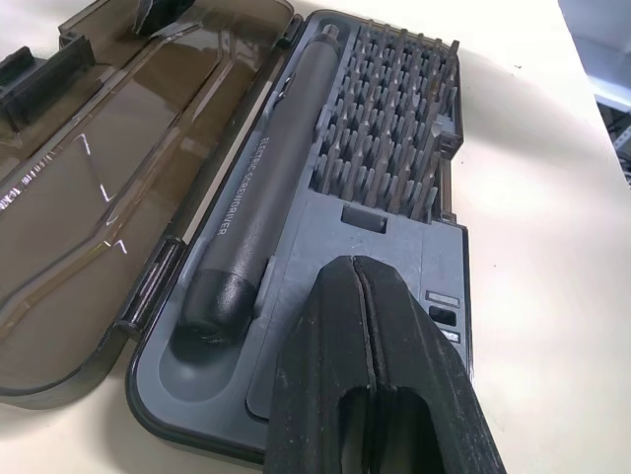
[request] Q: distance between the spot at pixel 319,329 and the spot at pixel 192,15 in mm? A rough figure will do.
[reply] 188 millimetres
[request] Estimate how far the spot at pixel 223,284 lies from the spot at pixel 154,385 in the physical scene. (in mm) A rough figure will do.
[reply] 25 millimetres
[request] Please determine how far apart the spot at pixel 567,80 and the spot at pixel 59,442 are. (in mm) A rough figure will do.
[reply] 308 millimetres
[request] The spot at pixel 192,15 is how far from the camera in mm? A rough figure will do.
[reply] 192 millimetres
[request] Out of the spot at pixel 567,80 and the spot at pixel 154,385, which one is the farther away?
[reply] The spot at pixel 567,80
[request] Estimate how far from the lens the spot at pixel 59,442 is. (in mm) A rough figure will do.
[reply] 92 millimetres
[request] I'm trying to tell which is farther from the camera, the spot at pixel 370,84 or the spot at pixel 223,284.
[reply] The spot at pixel 370,84
